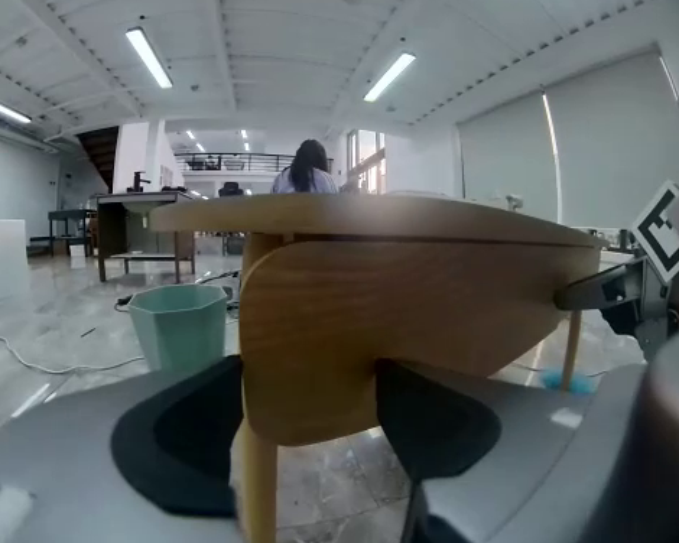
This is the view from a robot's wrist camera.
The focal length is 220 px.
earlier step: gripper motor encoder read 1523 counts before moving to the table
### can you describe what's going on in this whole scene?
a gripper with two dark fingertips is held low in front of a wooden table in a bright, white-walled room with a shiny floor. a person with long dark hair is on the far side of the table, and there are other desks, cables and a railing further back. strip lights hang from the white ceiling.

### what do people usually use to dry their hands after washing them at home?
a towel

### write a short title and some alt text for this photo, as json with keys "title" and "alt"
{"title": "gripper at a wooden table", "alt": "wide-angle view from a gripper facing the edge of a wooden table in a bright white room, with a person with long dark hair in the background"}

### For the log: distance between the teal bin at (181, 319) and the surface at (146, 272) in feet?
7.2 ft

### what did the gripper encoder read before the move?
1523 counts

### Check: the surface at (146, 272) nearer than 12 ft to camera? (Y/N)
Y

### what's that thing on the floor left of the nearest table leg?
a light green bin

